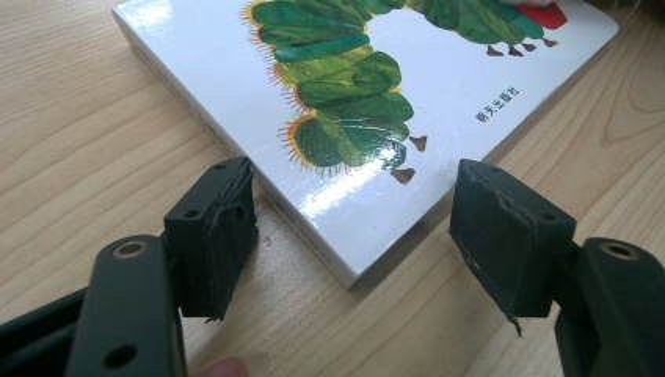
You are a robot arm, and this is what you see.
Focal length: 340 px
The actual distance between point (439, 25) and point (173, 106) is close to eleven centimetres.
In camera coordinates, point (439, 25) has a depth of fourteen centimetres.
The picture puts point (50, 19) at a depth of fourteen centimetres.
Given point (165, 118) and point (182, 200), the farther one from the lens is point (165, 118).
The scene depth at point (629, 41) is seventeen centimetres.
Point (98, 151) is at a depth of eleven centimetres.
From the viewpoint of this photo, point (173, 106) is twelve centimetres away.
